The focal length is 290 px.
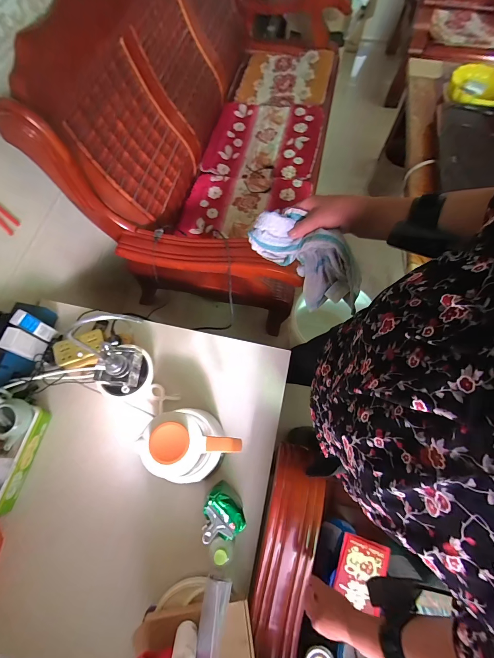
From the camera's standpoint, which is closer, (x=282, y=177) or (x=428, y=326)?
(x=428, y=326)

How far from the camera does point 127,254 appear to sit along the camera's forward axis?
94.4 centimetres

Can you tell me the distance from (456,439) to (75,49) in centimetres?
114.3

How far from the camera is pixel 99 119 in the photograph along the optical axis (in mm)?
857

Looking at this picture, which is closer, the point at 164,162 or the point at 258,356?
the point at 258,356

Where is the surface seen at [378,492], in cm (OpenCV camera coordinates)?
(11.7, 14.5, 25.8)

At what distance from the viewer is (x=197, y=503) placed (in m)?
0.714

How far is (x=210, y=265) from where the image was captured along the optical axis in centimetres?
89.8

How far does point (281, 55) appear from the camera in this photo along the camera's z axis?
1615 millimetres

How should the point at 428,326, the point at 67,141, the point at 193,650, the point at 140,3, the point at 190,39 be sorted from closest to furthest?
the point at 428,326
the point at 193,650
the point at 67,141
the point at 140,3
the point at 190,39

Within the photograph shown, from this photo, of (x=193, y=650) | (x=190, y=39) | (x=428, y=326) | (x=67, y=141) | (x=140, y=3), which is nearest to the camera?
(x=428, y=326)

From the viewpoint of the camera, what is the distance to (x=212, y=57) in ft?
4.320

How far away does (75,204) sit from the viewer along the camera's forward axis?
0.879 m

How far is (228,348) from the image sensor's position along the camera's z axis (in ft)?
2.764

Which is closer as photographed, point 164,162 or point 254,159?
point 164,162

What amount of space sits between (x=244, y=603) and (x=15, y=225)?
1.035 metres

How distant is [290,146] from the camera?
1.330 m

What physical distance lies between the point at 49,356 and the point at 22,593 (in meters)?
0.539

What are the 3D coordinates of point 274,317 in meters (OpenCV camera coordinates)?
(0.123, -0.053, 1.311)

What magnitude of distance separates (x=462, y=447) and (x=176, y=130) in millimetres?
1346

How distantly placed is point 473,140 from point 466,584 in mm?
1465

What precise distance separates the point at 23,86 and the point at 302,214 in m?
0.711

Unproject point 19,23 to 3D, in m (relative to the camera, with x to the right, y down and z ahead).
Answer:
(-0.544, -0.732, 0.695)
